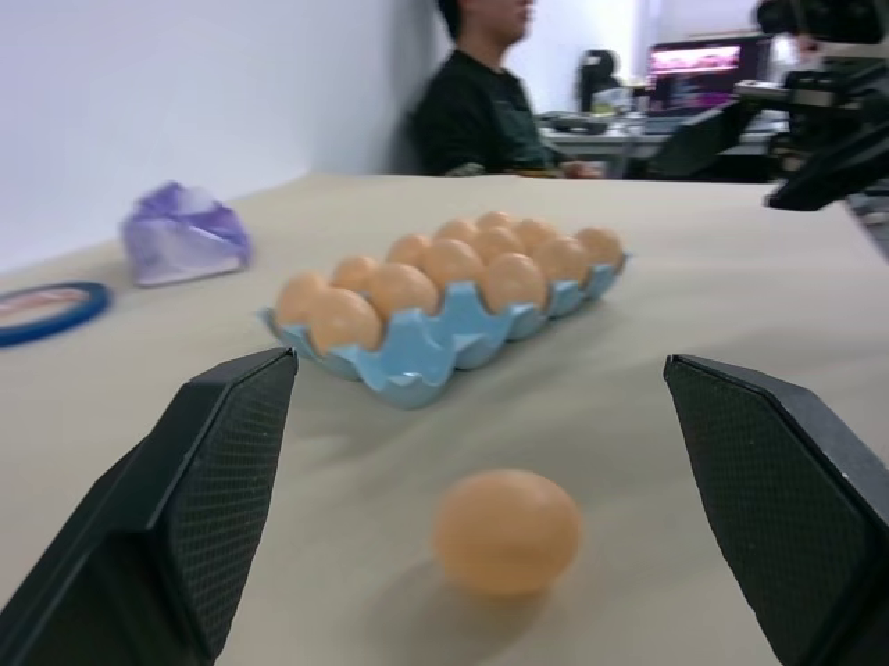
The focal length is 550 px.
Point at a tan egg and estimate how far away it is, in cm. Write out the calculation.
Pixel: (343, 319)
Endpoints: (309, 321), (381, 321)
Apparent size = 381 - 309 = 72 px
Actual size ≈ 4.0 cm
Distance from the camera = focal length × actual size / apparent size = 550 × 4.0 / 72 = 30.6 cm
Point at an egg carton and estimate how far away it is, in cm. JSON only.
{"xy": [421, 353], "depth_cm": 27.2}
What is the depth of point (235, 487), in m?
0.074
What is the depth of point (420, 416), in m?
0.262
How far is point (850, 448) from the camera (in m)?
0.065
